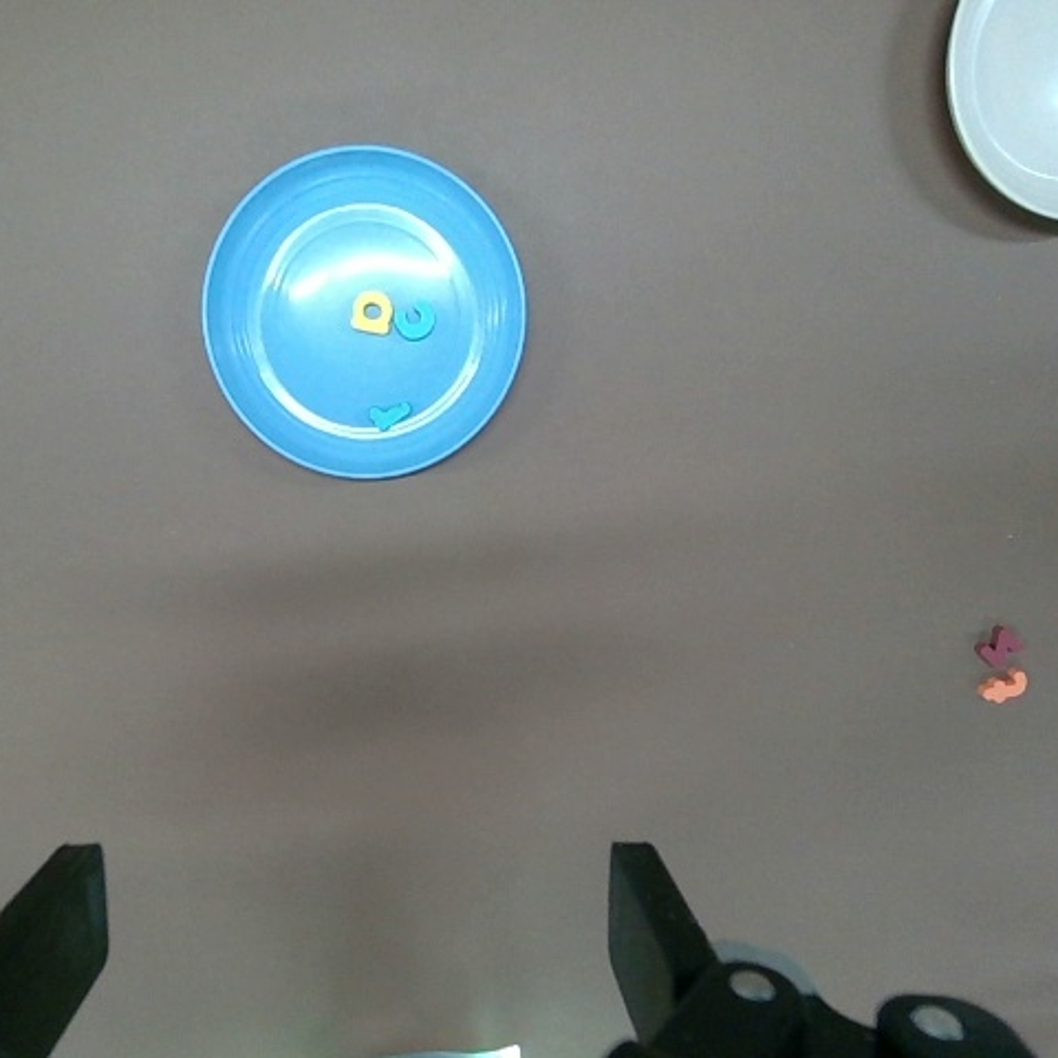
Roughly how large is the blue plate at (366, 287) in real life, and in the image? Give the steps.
True size: about 19.7 cm
Edges: (364, 146), (364, 477)
Size in pixels = 477 - 146 = 331 px
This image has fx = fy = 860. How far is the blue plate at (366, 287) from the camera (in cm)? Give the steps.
Distance from the camera = focal length * true size / size in pixels = 860 * 19.7 / 331 = 51.2 cm
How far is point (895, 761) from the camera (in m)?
0.609
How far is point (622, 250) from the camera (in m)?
0.537
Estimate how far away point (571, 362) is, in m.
0.550
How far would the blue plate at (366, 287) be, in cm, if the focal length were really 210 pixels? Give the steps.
Distance from the camera = focal length * true size / size in pixels = 210 * 19.7 / 331 = 12.5 cm
